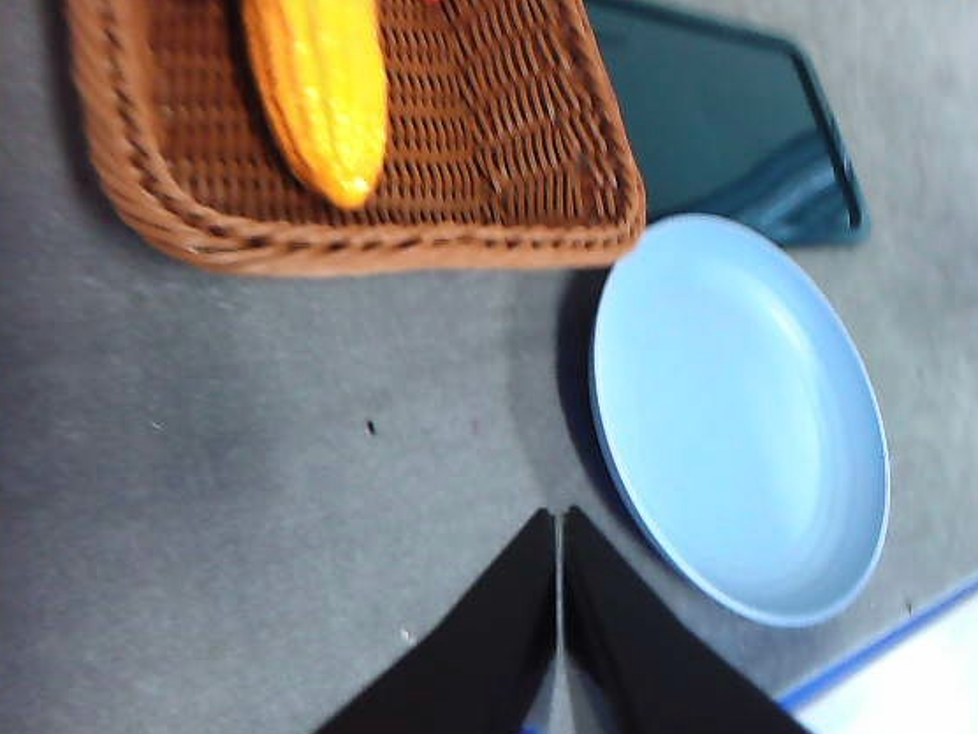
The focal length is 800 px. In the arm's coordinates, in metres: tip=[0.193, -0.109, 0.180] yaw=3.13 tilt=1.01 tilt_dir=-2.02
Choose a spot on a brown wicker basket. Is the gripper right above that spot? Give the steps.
Brown wicker basket: at (496, 145)
Going straight down, the gripper lands at: (259, 664)
Offset right in the image ≈ 0.057 m
Offset up in the image ≈ 0.213 m
Image right, in the arm's axes = (cos(yaw), sin(yaw)) = (cos(3.13), sin(3.13)) = (-1.000, 0.012)
Image up, in the arm's axes = (-sin(yaw), cos(yaw)) = (-0.012, -1.000)
Move = offset right × image right + offset up × image up = 0.057 × (-1.000, 0.012) + 0.213 × (-0.012, -1.000) = (-0.060, -0.212) m
New position = tip + move = (0.193, -0.109) + (-0.060, -0.212) = (0.133, -0.321) m
Distance to move = √((-0.060)² + (-0.212)²) = 0.220 m
Lined up (within 0.02 m)? 0.220 ≥ 0.02, so no
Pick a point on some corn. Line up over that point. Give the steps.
Corn: at (313, 46)
Going straight down, the gripper lands at: (259, 664)
Offset right in the image ≈ -0.033 m, after correcting for the viewing angle (in raw pixels, the point is right of the landing spot)
Offset up in the image ≈ 0.183 m
Image right, in the arm's axes = (cos(yaw), sin(yaw)) = (cos(3.13), sin(3.13)) = (-1.000, 0.012)
Image up, in the arm's axes = (-sin(yaw), cos(yaw)) = (-0.012, -1.000)
Move = offset right × image right + offset up × image up = -0.033 × (-1.000, 0.012) + 0.183 × (-0.012, -1.000) = (0.031, -0.183) m
New position = tip + move = (0.193, -0.109) + (0.031, -0.183) = (0.224, -0.292) m
Distance to move = √(0.031² + (-0.183)²) = 0.186 m
Lined up before the move (within 0.02 m)? 0.186 ≥ 0.02, so no
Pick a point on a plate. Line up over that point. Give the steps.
Plate: at (741, 416)
Going straight down, the gripper lands at: (259, 664)
Offset right in the image ≈ 0.223 m
Offset up in the image ≈ 0.134 m
Image right, in the arm's axes = (cos(yaw), sin(yaw)) = (cos(3.13), sin(3.13)) = (-1.000, 0.012)
Image up, in the arm's axes = (-sin(yaw), cos(yaw)) = (-0.012, -1.000)
Move = offset right × image right + offset up × image up = 0.223 × (-1.000, 0.012) + 0.134 × (-0.012, -1.000) = (-0.225, -0.131) m
New position = tip + move = (0.193, -0.109) + (-0.225, -0.131) = (-0.032, -0.240) m
Distance to move = √((-0.225)² + (-0.131)²) = 0.260 m
Lined up before the move (within 0.02 m)? 0.260 ≥ 0.02, so no
